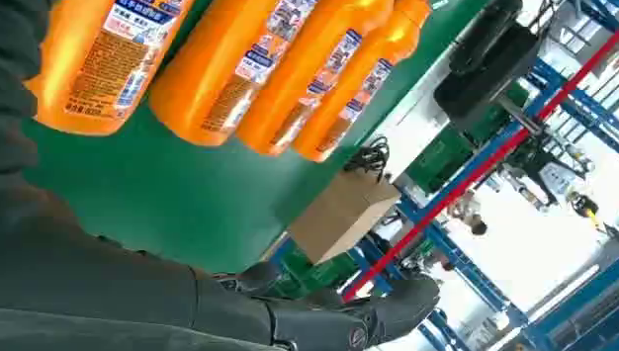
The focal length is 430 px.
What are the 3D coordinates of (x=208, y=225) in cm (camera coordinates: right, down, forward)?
(-17.3, 8.7, 74.2)

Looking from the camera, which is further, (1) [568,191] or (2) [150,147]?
(1) [568,191]

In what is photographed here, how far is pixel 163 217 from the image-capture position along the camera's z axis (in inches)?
24.27

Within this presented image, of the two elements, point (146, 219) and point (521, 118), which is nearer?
point (146, 219)

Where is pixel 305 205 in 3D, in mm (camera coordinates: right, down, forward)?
(-9, 72, 1030)

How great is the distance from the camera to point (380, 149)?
1043mm

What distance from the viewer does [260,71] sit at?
39.5cm

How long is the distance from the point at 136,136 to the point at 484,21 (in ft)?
2.381

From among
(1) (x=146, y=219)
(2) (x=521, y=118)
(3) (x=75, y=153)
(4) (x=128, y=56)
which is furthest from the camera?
(2) (x=521, y=118)

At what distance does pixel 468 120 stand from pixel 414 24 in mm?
595

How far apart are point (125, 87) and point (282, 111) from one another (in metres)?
0.209

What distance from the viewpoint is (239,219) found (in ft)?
2.702

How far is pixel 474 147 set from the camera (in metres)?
2.728

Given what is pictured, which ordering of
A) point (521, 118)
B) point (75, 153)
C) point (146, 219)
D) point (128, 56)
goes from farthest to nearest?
point (521, 118)
point (146, 219)
point (75, 153)
point (128, 56)

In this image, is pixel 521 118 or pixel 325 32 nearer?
pixel 325 32

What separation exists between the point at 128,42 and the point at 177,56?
0.097 m

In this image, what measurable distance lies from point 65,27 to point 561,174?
473.9 cm

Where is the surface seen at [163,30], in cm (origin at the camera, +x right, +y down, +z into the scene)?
(-9.7, -9.7, 29.3)

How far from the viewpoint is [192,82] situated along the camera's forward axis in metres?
0.372

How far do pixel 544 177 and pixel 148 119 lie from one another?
15.015 ft

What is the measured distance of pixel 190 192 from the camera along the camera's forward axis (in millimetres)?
616

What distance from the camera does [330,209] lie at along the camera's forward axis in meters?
0.989

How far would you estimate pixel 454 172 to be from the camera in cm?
276.3
